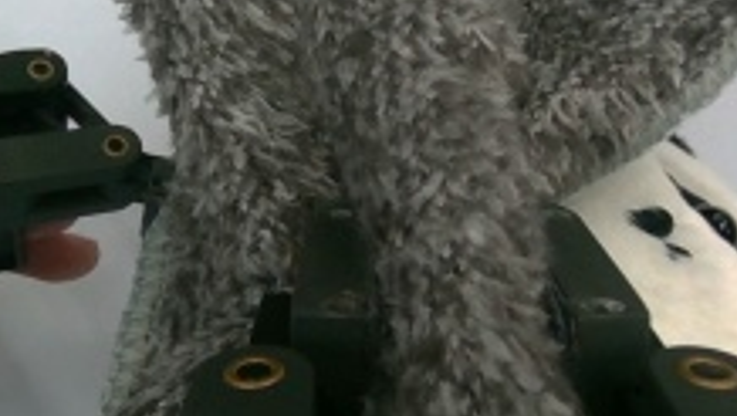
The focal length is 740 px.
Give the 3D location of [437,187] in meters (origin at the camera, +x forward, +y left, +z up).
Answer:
(0.083, -0.008, 0.002)

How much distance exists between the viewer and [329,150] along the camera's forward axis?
9.8cm

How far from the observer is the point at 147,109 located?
0.837ft

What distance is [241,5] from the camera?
104 millimetres

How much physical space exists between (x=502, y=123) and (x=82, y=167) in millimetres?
85

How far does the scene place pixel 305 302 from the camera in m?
0.08

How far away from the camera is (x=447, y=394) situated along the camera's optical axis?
70mm

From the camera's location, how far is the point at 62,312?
24.5 cm

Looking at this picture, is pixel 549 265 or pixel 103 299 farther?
pixel 103 299

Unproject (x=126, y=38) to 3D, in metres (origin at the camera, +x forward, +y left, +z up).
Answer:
(0.264, 0.087, 0.061)

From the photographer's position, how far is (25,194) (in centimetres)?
13.6

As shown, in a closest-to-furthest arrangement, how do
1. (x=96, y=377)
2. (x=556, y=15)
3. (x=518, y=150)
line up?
(x=518, y=150) < (x=556, y=15) < (x=96, y=377)

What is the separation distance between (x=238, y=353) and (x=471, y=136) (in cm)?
3.6

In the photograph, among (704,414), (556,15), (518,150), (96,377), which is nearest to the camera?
(704,414)

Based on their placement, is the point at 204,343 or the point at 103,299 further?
the point at 103,299

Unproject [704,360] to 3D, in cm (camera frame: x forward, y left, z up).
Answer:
(7.1, -3.3, -1.5)

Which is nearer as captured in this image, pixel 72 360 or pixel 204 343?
pixel 204 343

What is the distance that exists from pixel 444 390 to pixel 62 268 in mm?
123

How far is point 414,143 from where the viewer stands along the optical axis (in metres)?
0.09

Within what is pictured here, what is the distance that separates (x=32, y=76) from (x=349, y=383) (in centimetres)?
10.0

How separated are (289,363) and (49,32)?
9.59 inches

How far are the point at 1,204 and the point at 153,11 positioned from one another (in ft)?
0.18

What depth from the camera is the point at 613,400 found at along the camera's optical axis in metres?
0.07
